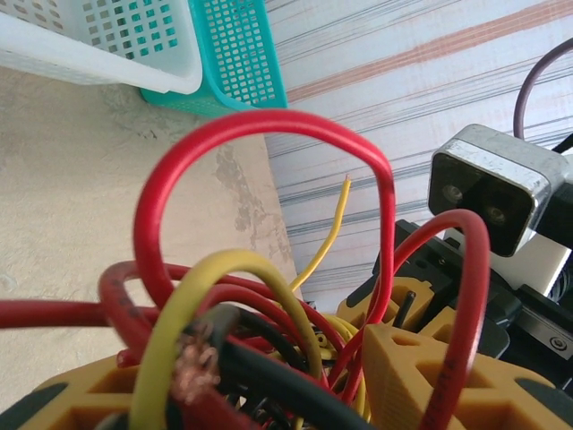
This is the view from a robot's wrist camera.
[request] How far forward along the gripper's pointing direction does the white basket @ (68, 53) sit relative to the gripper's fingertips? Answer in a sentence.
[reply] To be level with the white basket @ (68, 53), the gripper must still advance 132 millimetres.
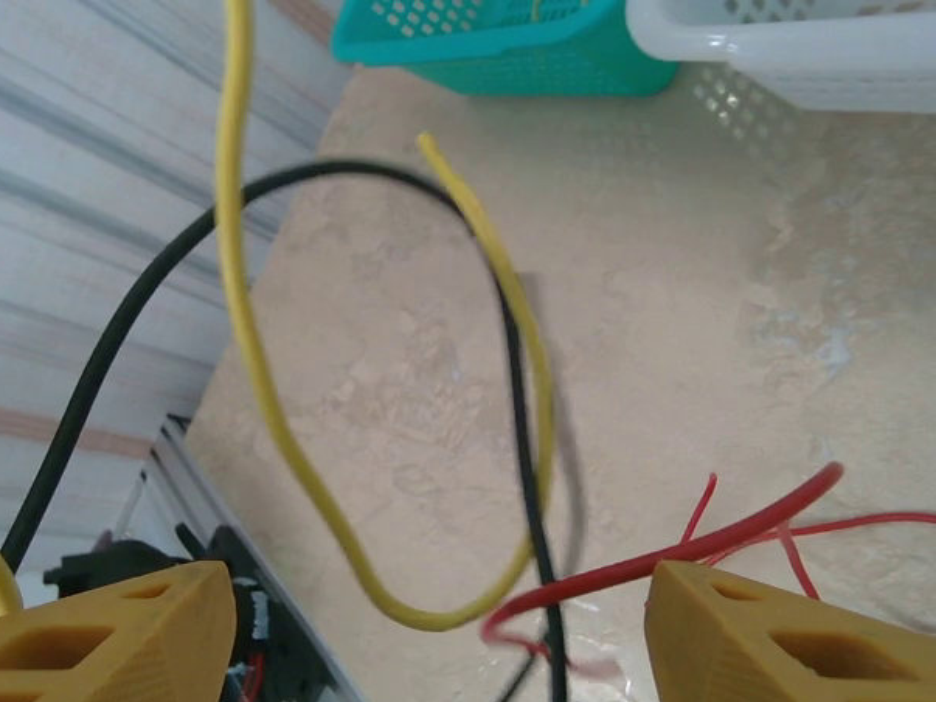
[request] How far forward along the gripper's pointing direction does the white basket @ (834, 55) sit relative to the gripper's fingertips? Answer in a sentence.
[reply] To be level with the white basket @ (834, 55), the gripper must still advance 154 millimetres.
